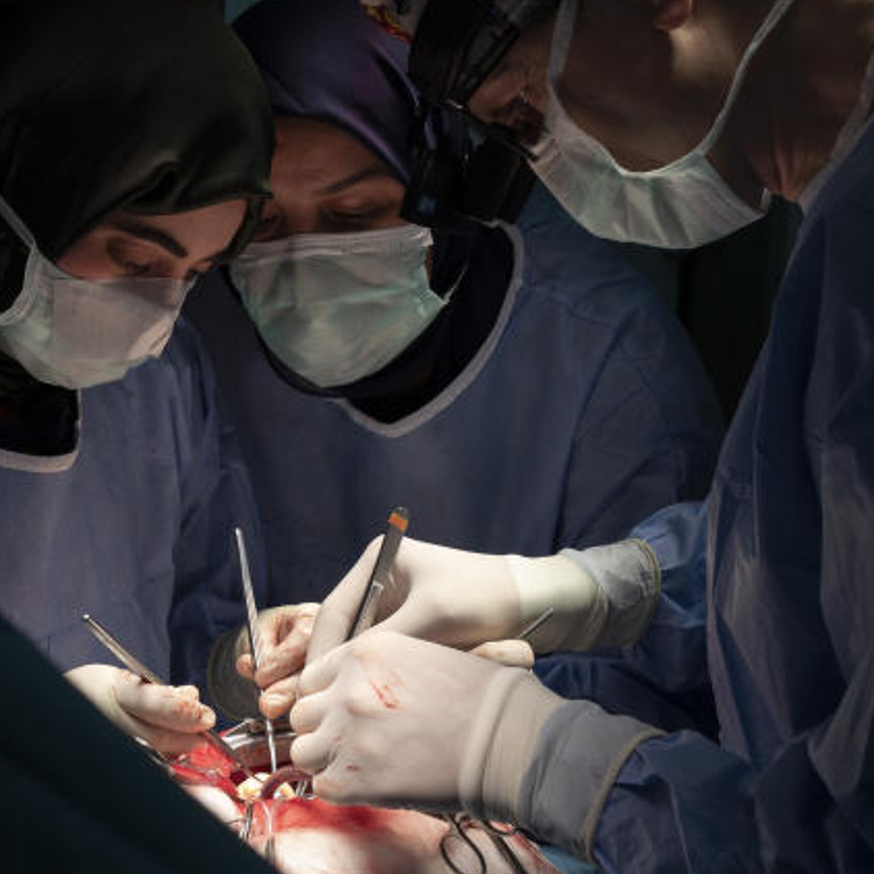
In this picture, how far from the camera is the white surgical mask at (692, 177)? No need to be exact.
around 0.91 meters
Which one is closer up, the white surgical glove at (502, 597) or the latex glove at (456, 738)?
the latex glove
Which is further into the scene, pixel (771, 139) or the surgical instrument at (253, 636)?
the surgical instrument at (253, 636)
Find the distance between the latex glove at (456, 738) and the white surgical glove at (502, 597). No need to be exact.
around 0.22 meters
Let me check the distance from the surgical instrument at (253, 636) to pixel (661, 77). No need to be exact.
around 0.45 meters
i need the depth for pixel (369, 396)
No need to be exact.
around 1.35 meters
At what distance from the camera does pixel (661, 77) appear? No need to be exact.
around 0.88 meters
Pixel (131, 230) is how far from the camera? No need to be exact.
around 1.10 meters
